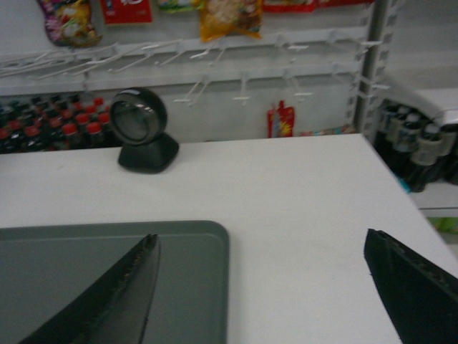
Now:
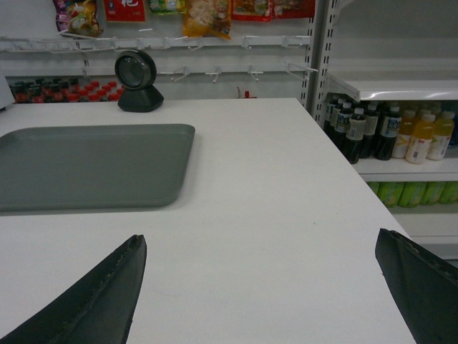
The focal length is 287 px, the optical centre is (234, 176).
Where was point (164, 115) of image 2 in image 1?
[181, 179]
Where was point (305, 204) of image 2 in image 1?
out of view
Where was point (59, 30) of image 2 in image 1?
[50, 39]
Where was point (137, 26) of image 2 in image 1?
[143, 27]
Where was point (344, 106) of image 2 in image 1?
[409, 119]
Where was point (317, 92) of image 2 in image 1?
[369, 95]
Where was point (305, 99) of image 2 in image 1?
[352, 105]
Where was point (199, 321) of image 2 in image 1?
out of view
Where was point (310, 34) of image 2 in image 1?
[364, 23]
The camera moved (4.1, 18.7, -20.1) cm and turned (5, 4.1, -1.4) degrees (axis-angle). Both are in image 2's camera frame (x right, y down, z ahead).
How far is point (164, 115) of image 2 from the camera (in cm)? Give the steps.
Match in image 1: (181, 179)
Lens distortion: small
Without the rotation = (181, 179) rotated by (-5, -4.1, 1.4) degrees = (159, 203)
Parallax in y = 203 - 115 = 88 px
Pixels from centre = 203 - 176 = 27 px
Depth = (focal length × move down - pixels from centre × move ahead) / parallax = (287 × 18.7 - 27 × (-20.1)) / 88 = (5366.9 - (-542.7)) / 88 = 5909.6 / 88 = 67.2 cm
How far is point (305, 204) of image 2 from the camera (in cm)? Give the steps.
Match in image 1: out of view, so can't triangulate
Depth ≈ 36.1 cm
